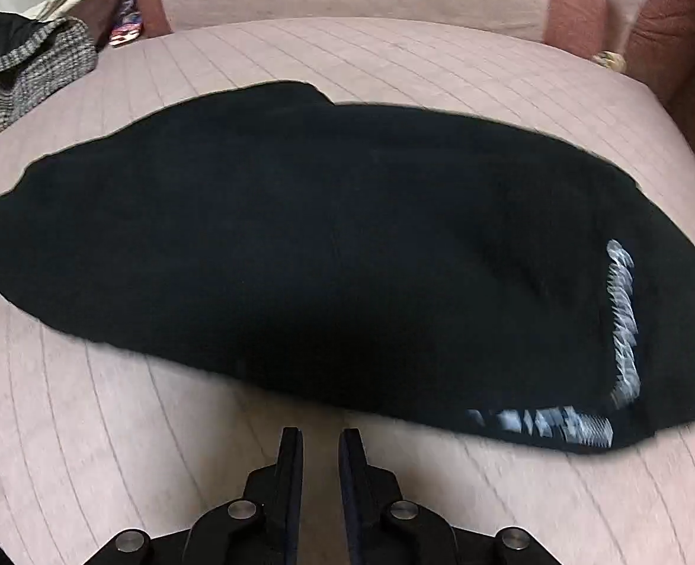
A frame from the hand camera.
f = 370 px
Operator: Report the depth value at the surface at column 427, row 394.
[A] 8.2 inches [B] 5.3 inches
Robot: B
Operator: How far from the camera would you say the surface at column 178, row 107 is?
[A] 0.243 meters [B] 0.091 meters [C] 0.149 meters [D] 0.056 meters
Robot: A
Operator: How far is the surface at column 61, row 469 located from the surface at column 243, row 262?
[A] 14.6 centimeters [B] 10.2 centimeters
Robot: A
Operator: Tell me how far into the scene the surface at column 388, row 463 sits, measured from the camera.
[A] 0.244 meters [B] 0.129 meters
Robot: B
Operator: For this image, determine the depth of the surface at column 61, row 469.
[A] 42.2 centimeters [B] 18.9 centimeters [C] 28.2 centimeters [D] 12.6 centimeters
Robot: D
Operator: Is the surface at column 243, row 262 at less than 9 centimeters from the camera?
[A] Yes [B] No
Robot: B
